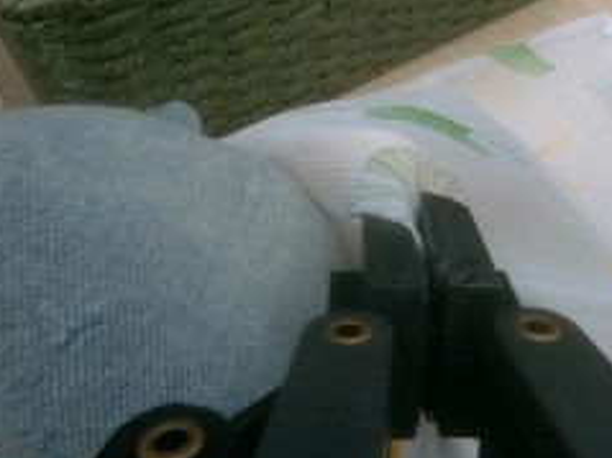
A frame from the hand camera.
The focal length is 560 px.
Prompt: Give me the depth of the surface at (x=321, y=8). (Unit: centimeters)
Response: 28.8 cm.

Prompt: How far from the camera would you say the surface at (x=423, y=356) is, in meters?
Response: 0.084 m.

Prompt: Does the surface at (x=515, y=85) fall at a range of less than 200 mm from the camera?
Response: No.

